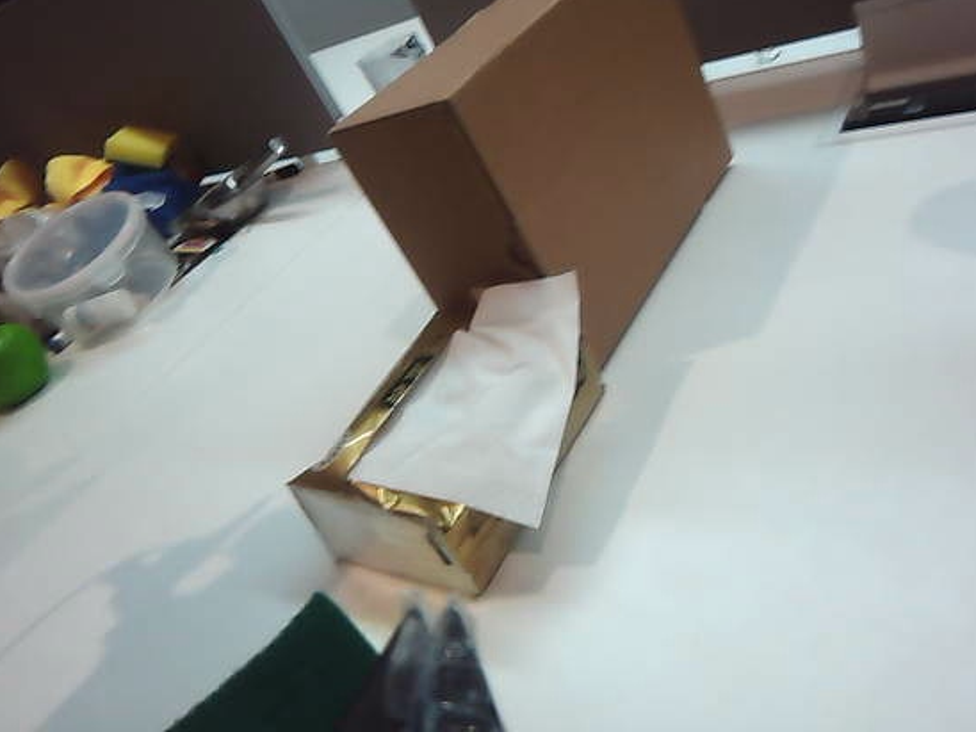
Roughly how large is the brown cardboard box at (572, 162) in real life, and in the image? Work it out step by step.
Actual size: about 18.5 cm
Endpoints: (478, 14), (651, 286)
Apparent size = sqrt((651 - 478)^2 + (286 - 14)^2) = 322 px
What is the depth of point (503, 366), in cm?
37.4
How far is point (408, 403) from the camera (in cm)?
37.3
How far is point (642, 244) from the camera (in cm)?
47.4
